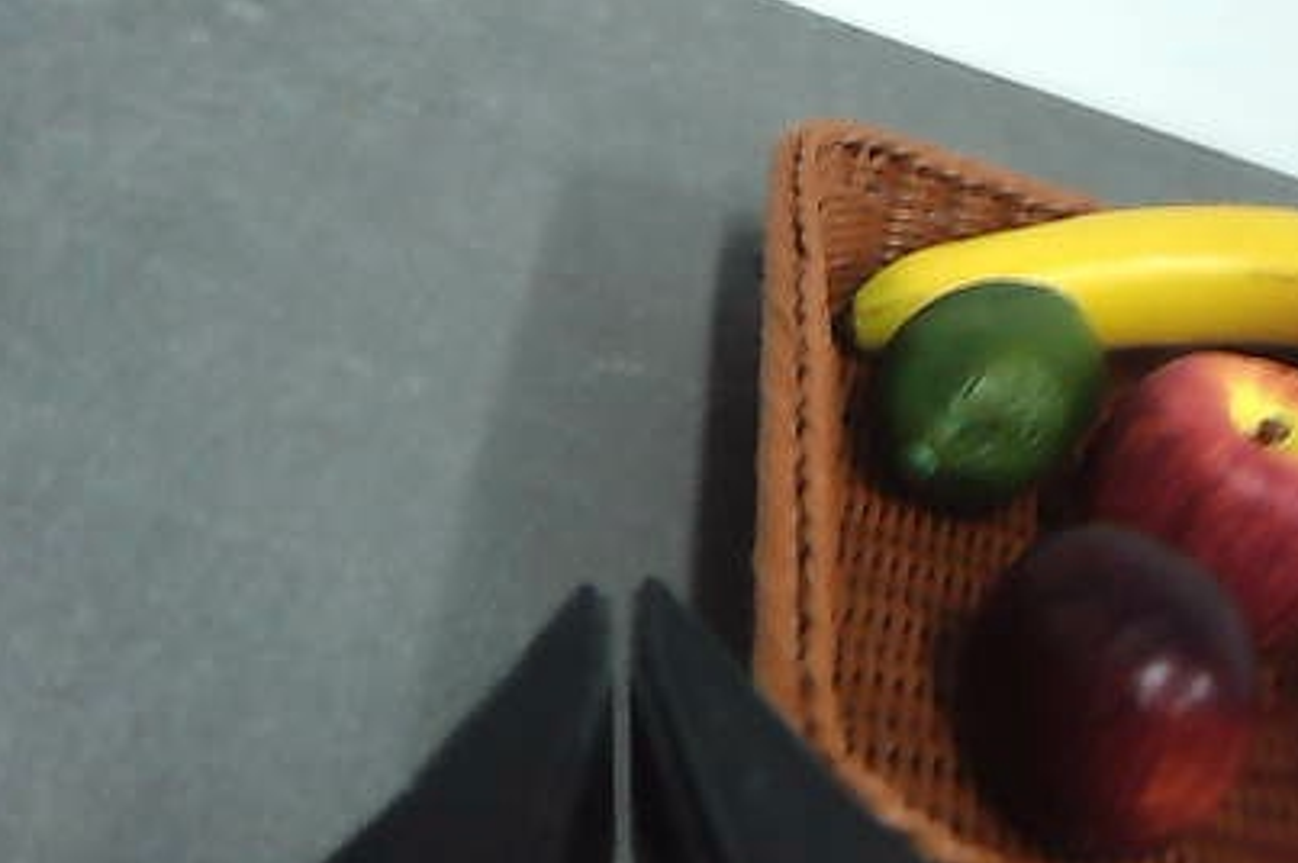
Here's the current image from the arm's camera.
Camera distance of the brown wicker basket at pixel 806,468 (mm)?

317 mm

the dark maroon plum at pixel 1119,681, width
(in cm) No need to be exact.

7 cm

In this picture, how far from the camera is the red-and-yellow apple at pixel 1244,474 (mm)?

353 mm

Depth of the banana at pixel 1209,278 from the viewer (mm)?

440 mm

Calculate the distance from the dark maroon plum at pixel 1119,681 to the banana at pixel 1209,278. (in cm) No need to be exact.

18 cm

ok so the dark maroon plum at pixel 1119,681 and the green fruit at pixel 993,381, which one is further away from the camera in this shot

The green fruit

